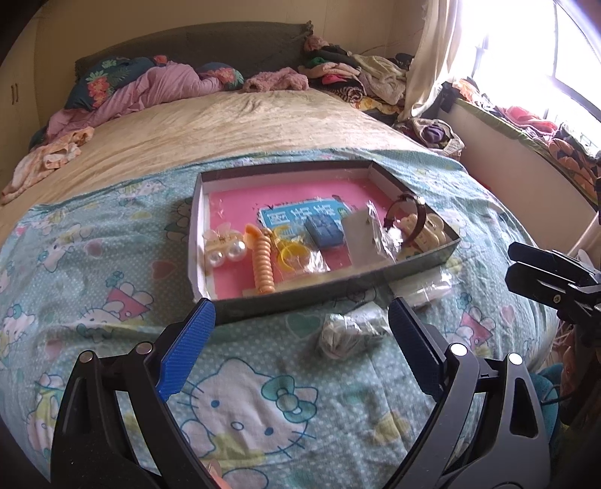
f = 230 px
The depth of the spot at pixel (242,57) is 55 in.
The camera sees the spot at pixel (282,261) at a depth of 9 in.
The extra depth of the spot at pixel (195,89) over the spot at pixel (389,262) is 33 in.
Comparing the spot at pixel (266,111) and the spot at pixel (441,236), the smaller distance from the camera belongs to the spot at pixel (441,236).
